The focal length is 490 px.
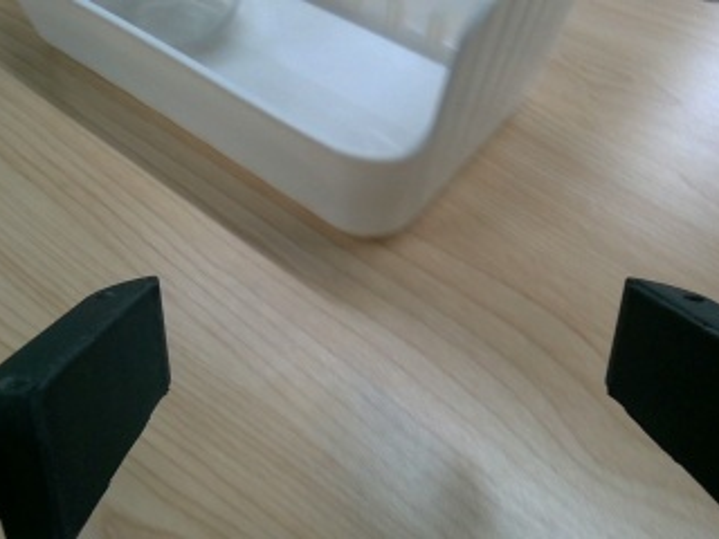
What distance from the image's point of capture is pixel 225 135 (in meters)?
0.18

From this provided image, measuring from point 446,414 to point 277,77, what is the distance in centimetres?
17.0

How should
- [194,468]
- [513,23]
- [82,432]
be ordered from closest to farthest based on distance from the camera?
[82,432], [194,468], [513,23]

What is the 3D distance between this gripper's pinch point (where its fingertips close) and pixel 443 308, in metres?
0.06

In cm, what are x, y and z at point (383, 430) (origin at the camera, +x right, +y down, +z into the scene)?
(0.7, 4.8, 14.6)

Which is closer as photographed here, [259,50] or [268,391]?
[268,391]

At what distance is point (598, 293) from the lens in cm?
17.7

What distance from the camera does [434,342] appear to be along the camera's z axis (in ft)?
0.53

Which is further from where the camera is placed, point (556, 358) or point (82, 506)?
point (556, 358)

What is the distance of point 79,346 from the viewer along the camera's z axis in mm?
65

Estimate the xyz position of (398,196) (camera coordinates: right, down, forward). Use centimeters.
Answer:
(1.3, -2.4, 16.0)

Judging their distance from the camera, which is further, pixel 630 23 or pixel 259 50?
pixel 630 23

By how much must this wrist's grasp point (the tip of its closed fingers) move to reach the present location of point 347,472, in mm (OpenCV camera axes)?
(-9, 51, 26)

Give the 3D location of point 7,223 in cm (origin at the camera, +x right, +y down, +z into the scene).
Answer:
(-13.2, -1.7, 17.8)

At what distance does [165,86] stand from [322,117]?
68mm

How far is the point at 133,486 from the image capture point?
132 mm

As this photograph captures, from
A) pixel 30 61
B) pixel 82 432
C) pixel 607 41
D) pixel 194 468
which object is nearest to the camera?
pixel 82 432

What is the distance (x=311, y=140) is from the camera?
14.4 centimetres

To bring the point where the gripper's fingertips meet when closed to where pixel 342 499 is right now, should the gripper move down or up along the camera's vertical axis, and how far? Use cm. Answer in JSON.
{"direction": "down", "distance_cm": 5.7}

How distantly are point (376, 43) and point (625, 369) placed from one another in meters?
0.21

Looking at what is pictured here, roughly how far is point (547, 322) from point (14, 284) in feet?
0.60

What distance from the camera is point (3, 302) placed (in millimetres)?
160

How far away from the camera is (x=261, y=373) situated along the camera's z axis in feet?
0.50

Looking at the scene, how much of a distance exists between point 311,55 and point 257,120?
105 mm

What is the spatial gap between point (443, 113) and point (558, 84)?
0.13 m

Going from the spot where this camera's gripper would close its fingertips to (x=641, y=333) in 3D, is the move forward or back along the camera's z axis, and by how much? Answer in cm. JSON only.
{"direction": "back", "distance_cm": 2.7}

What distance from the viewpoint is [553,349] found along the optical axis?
0.537ft
